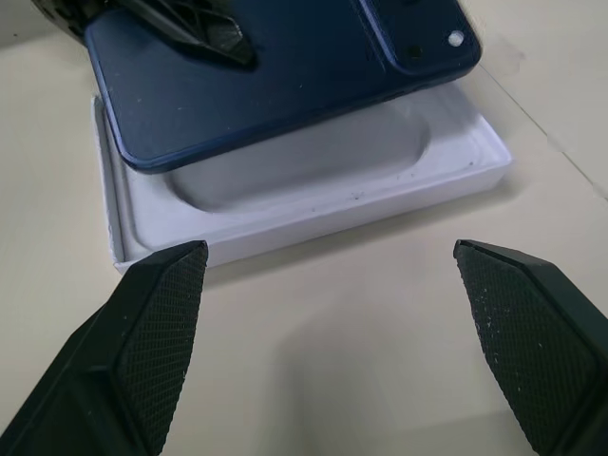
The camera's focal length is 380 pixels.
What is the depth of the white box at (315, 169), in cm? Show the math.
Actual span ≈ 18.3 cm
Edge pixels: (104, 185), (510, 155)
Span in the image = √((510 - 104)² + (185 - 155)²) = 407 px
Depth = focal length × actual span / span in the image = 380 × 18.3 / 407 = 17.1 cm
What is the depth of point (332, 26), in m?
0.16
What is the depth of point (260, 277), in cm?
15.9
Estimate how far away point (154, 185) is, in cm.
16.8
